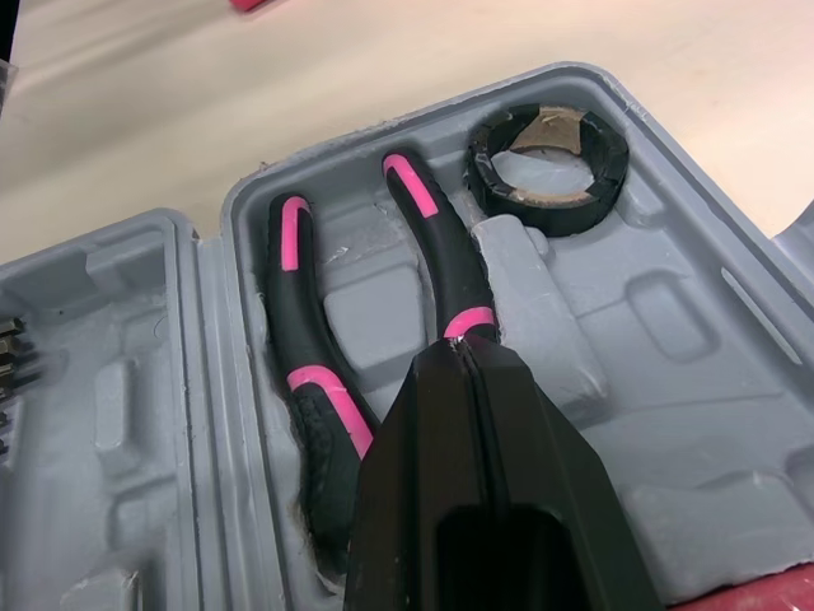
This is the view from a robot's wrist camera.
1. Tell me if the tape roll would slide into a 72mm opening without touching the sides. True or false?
True.
